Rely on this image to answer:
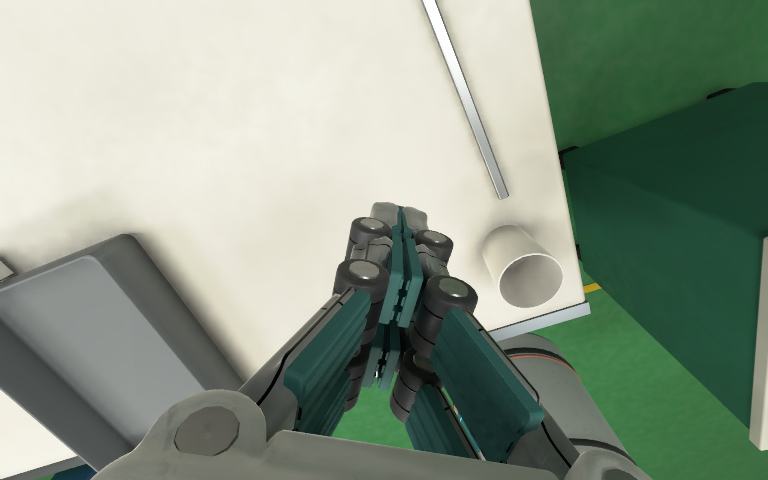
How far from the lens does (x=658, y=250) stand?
33.69 inches

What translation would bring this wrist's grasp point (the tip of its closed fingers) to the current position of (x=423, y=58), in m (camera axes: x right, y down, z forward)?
(0.044, -0.227, 0.254)

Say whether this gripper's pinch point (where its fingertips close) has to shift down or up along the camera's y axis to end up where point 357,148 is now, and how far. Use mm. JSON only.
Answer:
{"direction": "up", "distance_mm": 132}

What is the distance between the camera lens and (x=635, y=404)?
186.1 centimetres

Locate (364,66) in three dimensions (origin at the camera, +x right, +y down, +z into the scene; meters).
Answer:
(-0.023, -0.207, 0.406)

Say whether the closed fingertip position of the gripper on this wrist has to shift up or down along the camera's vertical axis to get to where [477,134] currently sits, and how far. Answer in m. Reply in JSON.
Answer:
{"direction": "up", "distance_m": 0.146}

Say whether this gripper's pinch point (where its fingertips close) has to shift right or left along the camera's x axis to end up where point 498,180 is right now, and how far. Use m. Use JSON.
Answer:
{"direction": "right", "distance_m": 0.151}

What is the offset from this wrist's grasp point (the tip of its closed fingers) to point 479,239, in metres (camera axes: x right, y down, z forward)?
(0.139, -0.013, 0.354)

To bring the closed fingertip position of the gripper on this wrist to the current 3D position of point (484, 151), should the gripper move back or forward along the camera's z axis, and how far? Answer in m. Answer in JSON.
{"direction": "forward", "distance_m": 0.292}

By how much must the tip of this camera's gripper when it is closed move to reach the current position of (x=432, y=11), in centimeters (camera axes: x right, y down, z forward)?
(5.1, -26.4, 22.6)

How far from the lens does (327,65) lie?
0.41 metres

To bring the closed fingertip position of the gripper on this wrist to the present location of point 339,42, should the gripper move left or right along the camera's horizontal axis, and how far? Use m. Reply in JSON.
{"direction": "left", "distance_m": 0.054}

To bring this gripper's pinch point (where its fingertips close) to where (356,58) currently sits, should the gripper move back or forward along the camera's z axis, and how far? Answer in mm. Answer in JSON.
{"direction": "forward", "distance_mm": 254}

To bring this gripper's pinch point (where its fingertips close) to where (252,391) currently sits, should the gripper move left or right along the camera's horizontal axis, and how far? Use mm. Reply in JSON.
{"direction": "left", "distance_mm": 25}

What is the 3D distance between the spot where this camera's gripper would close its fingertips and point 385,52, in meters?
0.34

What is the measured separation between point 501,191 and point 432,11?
0.23m

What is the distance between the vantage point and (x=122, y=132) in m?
0.44

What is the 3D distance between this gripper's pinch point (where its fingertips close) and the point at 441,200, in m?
0.34
